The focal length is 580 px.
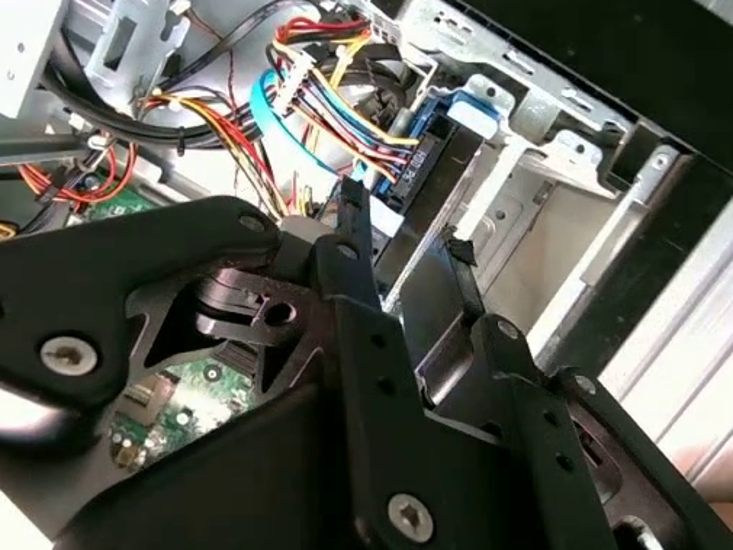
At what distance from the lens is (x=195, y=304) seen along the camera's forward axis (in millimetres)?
104

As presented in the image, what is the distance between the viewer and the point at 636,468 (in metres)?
0.10

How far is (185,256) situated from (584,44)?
140 millimetres

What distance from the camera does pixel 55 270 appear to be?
7.7 cm

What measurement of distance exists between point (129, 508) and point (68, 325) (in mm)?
25

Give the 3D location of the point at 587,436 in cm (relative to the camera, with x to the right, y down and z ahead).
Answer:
(4.3, 3.2, 11.2)

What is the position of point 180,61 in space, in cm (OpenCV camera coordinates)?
(-10.9, -12.6, 33.8)

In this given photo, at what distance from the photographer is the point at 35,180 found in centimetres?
30.8

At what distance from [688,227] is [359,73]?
16.0 centimetres

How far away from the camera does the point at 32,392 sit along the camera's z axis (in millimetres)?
61

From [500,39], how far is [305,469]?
0.495 feet

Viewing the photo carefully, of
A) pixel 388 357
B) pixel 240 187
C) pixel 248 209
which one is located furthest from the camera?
pixel 240 187

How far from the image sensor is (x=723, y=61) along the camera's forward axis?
0.17 meters

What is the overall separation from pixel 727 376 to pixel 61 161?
0.44m

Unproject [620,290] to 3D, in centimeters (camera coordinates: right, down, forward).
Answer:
(8.4, 0.5, 18.9)

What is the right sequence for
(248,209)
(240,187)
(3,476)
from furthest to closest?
1. (240,187)
2. (248,209)
3. (3,476)

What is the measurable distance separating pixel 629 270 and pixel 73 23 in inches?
12.70

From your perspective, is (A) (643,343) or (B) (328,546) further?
(A) (643,343)

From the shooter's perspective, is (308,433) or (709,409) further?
(709,409)

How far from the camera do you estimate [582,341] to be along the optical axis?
194 mm

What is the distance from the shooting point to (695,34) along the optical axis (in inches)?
6.67

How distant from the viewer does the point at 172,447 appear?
1.281 feet

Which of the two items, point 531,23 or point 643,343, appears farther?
point 643,343
